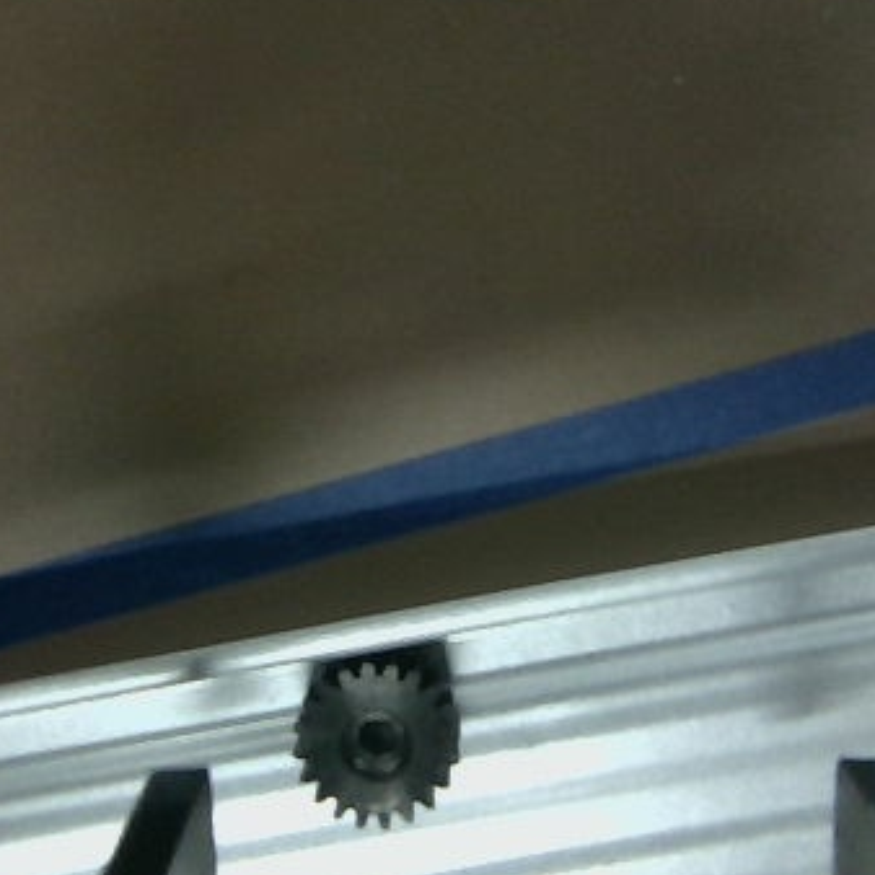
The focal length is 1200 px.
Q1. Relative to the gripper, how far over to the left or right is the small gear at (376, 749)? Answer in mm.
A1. Probably 19 mm left.

